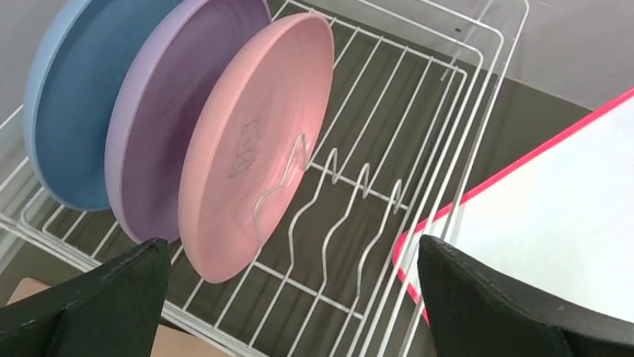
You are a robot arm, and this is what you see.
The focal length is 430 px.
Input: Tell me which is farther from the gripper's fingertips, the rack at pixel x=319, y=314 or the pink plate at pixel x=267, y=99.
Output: The rack.
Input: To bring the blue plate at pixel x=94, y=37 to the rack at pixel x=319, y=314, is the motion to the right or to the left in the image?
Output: Right.
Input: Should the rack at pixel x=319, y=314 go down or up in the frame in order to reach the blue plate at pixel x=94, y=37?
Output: Up.
